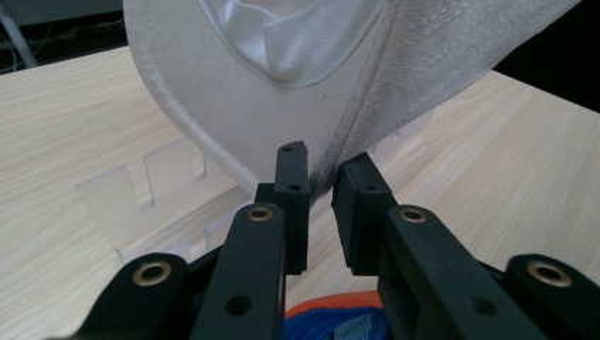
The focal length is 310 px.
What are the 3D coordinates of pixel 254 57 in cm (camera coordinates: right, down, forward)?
(-2.5, -6.2, 16.8)

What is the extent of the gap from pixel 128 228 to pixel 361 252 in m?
0.170

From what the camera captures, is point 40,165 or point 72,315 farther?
point 40,165

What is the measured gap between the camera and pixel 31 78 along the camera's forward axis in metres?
0.331

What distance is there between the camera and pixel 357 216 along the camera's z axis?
0.082m

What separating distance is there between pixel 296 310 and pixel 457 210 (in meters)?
0.181

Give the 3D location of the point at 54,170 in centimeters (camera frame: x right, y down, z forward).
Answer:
(-19.9, 0.0, 24.6)

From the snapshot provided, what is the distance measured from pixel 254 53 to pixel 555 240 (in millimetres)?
275

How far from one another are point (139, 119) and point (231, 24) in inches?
7.06

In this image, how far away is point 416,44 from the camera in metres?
0.071

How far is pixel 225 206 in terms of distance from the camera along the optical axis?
23.4 cm

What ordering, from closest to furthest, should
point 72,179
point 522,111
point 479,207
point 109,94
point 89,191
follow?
point 89,191
point 72,179
point 479,207
point 109,94
point 522,111

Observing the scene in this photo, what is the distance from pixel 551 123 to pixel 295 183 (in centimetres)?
42.4

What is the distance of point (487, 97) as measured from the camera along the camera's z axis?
401 mm

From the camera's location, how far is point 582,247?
246mm

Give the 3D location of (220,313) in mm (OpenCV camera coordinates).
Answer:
(-12, 22, 48)

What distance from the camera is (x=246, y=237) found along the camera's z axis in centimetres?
6.6

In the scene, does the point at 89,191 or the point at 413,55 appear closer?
the point at 413,55

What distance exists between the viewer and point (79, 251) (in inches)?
7.94

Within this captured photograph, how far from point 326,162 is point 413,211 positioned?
0.032m

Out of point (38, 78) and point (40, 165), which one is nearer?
point (40, 165)

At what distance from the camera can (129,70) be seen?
361 millimetres

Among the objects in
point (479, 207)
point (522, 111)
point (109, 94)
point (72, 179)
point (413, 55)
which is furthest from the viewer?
point (522, 111)
